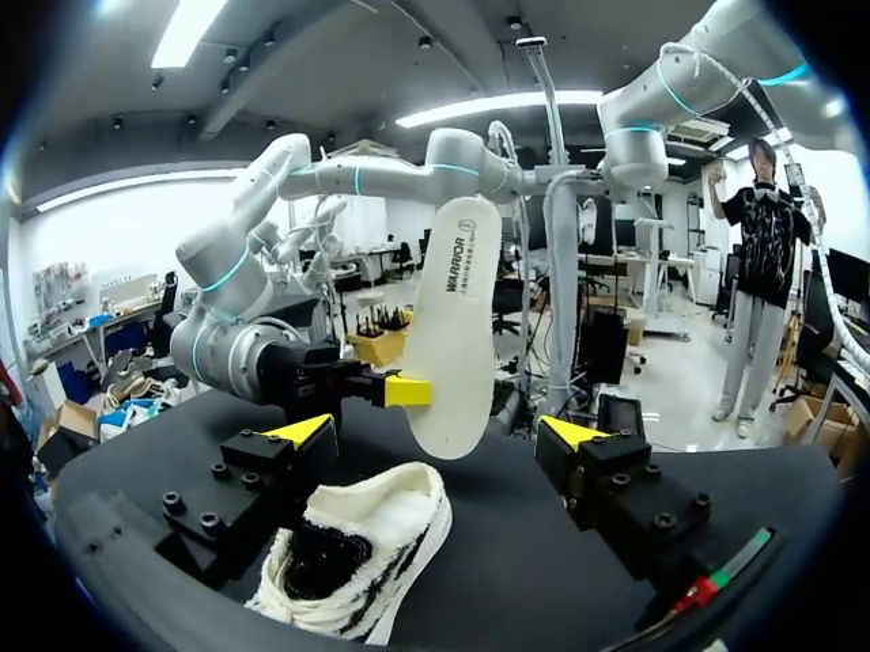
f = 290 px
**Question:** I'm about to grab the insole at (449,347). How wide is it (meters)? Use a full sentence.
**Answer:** The insole at (449,347) measures 0.072m across.

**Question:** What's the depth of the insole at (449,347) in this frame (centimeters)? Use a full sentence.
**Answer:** Along the camera's viewing axis, the insole at (449,347) is 25.3cm out.

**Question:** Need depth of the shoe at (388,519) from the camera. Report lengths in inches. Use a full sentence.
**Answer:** Relative to the camera, the shoe at (388,519) sits at a depth of 8.7in.

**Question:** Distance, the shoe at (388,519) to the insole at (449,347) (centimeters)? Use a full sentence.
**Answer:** Measured in 3D, the distance from the shoe at (388,519) to the insole at (449,347) is 17.8cm.

